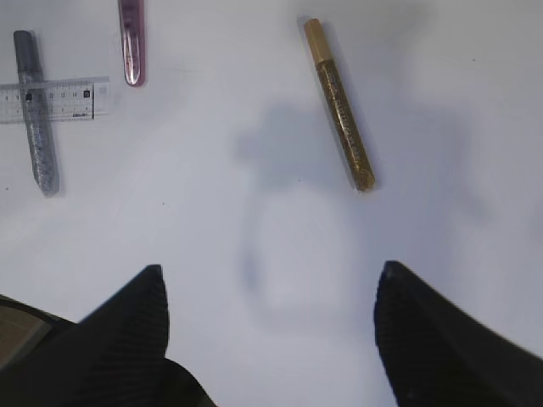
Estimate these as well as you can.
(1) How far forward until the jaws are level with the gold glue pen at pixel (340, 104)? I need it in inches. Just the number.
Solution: 7.6
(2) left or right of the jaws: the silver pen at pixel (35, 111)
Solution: left
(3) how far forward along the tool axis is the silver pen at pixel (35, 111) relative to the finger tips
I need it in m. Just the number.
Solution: 0.217
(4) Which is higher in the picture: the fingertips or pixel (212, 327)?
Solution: the fingertips
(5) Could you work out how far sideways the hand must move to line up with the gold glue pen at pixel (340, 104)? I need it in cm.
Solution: right by 5.4
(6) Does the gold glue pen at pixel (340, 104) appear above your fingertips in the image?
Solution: yes
